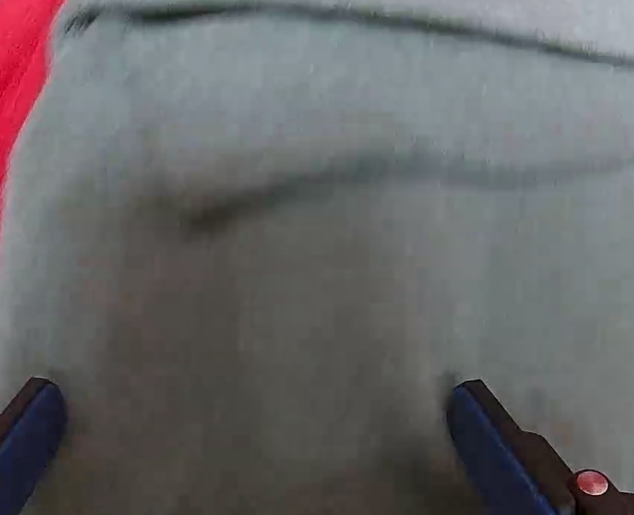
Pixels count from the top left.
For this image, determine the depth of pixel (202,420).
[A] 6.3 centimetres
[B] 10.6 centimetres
[B] 10.6 centimetres
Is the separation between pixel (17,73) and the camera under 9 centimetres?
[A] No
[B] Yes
[A] No
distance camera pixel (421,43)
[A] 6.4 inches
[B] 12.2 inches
[A] 6.4 inches
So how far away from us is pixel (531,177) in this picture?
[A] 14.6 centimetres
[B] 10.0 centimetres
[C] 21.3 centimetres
[A] 14.6 centimetres
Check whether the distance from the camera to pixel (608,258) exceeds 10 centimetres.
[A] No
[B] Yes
[B] Yes
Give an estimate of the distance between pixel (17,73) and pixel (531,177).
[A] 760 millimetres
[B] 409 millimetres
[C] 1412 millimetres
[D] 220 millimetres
[D] 220 millimetres
